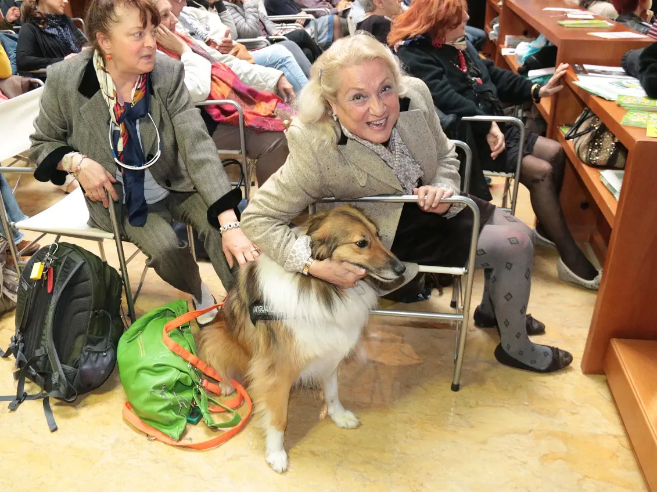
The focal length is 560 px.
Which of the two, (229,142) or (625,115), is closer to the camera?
(625,115)

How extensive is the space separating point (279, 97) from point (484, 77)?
1.12 metres

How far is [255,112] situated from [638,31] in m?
2.13

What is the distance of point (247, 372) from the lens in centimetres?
198

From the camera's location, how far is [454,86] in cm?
270

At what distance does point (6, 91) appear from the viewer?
11.8 ft

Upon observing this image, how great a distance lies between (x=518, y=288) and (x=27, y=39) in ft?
11.8

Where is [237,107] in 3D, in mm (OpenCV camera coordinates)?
(-429, -656, 2669)

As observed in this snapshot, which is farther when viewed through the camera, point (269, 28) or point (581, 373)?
point (269, 28)

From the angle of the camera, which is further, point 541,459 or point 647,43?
point 647,43

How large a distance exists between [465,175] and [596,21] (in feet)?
4.84

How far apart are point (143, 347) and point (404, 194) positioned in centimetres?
105

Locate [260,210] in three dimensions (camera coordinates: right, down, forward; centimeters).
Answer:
(-21, -11, 171)

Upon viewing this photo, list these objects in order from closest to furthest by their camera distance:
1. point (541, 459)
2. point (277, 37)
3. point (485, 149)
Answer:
point (541, 459)
point (485, 149)
point (277, 37)

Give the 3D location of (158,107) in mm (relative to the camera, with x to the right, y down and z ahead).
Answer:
(-637, -519, 2126)

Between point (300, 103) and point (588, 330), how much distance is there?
150 centimetres

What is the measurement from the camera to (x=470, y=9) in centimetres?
661

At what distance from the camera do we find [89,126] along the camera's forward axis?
2.08m

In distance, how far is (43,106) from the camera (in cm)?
211

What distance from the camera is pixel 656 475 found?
5.31 feet

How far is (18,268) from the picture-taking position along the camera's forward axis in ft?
8.44

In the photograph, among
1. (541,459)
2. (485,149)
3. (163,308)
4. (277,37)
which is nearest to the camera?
(541,459)

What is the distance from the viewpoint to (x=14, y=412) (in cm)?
206
